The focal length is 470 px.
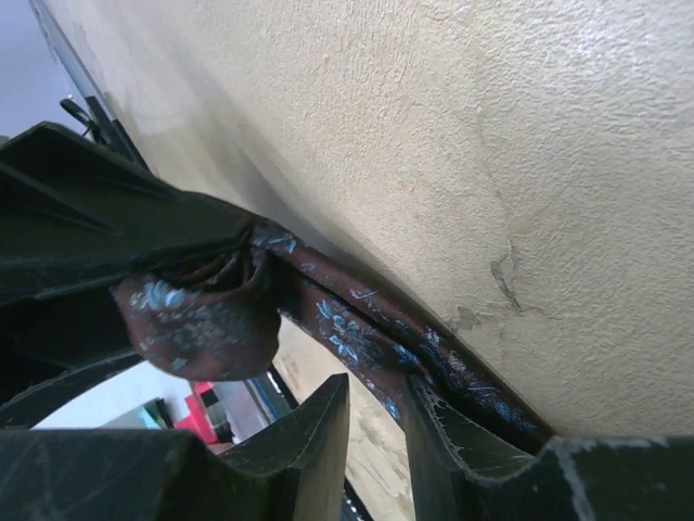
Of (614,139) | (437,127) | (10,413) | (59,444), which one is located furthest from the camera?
(10,413)

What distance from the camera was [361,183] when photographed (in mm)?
132

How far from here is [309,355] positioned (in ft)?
0.86

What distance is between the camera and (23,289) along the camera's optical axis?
0.14 m

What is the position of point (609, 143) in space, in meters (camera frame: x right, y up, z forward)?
(0.038, 0.017, 0.065)

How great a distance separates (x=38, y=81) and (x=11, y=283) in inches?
27.91

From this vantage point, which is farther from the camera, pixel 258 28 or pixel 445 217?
pixel 258 28

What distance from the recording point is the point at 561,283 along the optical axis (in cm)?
8.4

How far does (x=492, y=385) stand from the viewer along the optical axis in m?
0.12

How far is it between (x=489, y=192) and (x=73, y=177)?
148mm

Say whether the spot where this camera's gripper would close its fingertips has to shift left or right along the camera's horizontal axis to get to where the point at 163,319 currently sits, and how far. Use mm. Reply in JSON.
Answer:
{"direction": "left", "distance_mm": 66}

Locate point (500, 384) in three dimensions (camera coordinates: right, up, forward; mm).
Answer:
(39, -31, 116)

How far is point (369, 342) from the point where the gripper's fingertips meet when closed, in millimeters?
12

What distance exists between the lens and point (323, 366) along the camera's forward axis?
24.5 cm

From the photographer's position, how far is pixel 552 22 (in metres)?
0.07

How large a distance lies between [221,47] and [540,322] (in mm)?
149

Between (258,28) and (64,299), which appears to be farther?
(64,299)

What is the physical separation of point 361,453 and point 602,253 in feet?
0.69

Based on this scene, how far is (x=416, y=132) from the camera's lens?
102mm

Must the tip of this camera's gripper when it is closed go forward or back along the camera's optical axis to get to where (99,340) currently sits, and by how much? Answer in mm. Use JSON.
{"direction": "forward", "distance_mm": 33}

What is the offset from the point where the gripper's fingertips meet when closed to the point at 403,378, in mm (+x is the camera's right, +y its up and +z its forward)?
(8, 3, -7)

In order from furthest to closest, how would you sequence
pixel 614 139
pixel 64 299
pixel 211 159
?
pixel 211 159 → pixel 64 299 → pixel 614 139

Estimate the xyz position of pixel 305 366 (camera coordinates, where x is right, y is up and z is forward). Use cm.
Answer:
(-2.4, -6.2, 27.6)

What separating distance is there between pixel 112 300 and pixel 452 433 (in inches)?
5.96

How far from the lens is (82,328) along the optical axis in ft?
0.60

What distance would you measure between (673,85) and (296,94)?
106 mm

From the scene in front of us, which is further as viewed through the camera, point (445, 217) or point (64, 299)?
point (64, 299)
